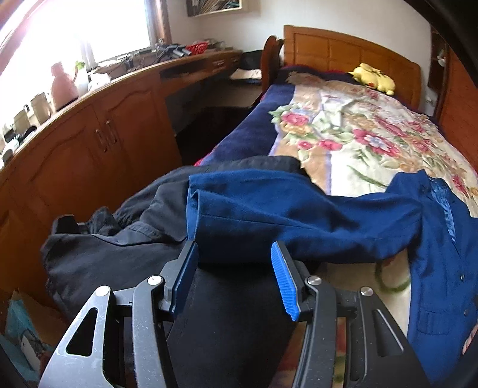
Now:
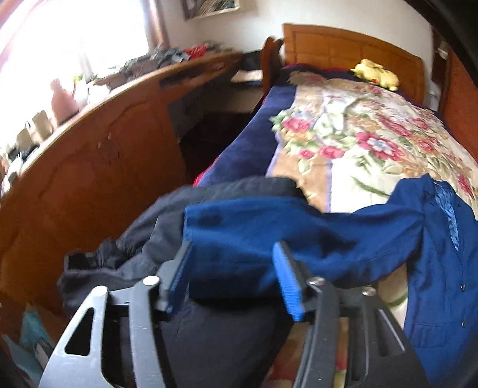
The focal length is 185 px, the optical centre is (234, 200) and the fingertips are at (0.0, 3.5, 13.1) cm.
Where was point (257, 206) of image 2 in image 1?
[265, 177]
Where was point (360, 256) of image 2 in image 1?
[366, 235]
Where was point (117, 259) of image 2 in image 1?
[112, 228]
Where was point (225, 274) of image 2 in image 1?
[237, 232]
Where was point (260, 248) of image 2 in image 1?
[271, 212]
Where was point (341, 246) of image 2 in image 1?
[347, 223]
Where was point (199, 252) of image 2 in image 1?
[208, 208]
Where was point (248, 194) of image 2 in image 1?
[254, 168]
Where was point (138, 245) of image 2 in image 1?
[135, 215]
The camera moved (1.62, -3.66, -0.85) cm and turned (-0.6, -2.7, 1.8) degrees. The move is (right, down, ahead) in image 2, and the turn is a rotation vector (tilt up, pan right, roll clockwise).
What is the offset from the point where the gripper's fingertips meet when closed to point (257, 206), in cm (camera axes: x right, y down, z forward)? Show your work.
Match in image 1: (265, 177)
Lens distortion: small
With the camera's turn undone = (265, 177) rotated by (0.6, 2.7, -1.8) degrees = (273, 174)
Shift in y = 174 - 206 = -32 px
Pixels from centre = 174 - 200 = -26 px
Depth = (focal length · move down - pixels from centre · move ahead) / shift = (185 · (-3.66) - (-26) · (-0.85)) / (-32) = (-677.1 - 22.1) / (-32) = -699.2 / (-32) = 21.9 cm
Right of the camera = (x - centre x) · depth / focal length = (257 - 234) · 21.9 / 185 = 2.7 cm
Down from the camera = (y - centre y) · depth / focal length = (206 - 200) · 21.9 / 185 = 0.7 cm
Offset = (right, down, depth) - fingertips = (2.7, 0.7, 21.9) - (0.0, 3.5, 13.1) = (2.7, -2.8, 8.8) cm
Would the fingertips close on that exact spot? no
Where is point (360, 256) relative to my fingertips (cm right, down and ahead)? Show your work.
Match in image 1: (366, 235)
Lens distortion: too large to triangulate
Depth ≈ 20.1 cm
Right of the camera ≈ 17.3 cm
Down from the camera ≈ 7.6 cm
Offset = (right, down, depth) - fingertips = (17.3, 7.6, 20.1) - (0.0, 3.5, 13.1) = (17.3, 4.1, 7.0) cm
Would the fingertips close on that exact spot? no
